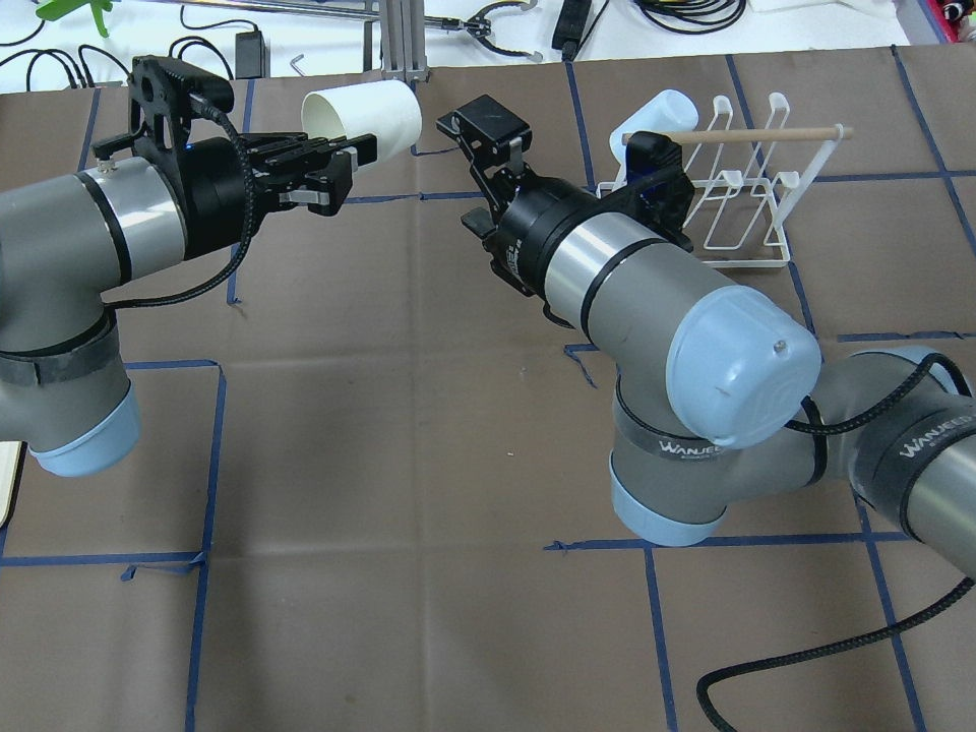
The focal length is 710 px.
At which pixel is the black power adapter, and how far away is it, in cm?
(252, 50), 121.6 cm
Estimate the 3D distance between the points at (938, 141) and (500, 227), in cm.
86.0
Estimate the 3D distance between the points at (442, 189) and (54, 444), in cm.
65.6
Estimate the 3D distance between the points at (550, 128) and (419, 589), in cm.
66.4
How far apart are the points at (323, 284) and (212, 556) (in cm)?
36.8
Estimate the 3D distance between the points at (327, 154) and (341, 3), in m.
0.842
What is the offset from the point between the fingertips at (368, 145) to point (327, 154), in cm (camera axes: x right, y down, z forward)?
-2.9, 2.0, -4.4
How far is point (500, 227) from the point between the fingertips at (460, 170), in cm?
12.6
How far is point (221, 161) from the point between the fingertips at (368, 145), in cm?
15.1
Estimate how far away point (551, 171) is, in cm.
98.8
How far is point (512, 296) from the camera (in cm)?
90.9
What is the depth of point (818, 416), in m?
0.433
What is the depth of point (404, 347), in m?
0.890
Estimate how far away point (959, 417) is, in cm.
38.5
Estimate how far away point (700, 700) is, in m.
0.713
